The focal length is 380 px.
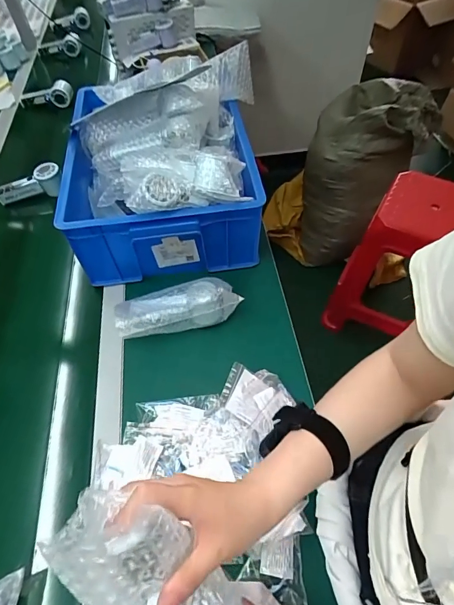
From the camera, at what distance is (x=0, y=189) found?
2.821ft

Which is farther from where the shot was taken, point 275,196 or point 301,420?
point 275,196

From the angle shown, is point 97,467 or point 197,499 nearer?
point 197,499

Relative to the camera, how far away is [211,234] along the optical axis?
2.161ft

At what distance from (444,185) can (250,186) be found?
74.4 centimetres

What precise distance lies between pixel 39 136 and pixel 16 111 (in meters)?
0.09

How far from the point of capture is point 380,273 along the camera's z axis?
1.61 m

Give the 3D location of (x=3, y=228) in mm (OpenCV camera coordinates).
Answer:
(-762, -252, 1281)

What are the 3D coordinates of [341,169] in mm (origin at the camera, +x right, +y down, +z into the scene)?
(433, -504, 1426)

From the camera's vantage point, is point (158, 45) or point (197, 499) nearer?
point (197, 499)

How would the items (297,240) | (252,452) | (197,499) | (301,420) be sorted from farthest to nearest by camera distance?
(297,240) > (252,452) > (301,420) > (197,499)

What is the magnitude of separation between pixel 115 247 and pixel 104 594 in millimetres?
518

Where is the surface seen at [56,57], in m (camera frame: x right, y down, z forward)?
(-0.589, -0.847, 1.298)

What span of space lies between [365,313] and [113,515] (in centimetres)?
117.2

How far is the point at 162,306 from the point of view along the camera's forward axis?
0.64 metres

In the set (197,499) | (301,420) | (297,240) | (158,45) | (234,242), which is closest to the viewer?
(197,499)

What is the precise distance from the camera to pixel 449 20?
2033mm

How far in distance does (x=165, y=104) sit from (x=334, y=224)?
107.5cm

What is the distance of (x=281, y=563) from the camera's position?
0.46 meters

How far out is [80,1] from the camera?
1.89m

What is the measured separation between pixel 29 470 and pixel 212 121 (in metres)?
1.23

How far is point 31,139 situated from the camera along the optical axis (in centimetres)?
120.2

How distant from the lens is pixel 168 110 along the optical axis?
65.2 cm
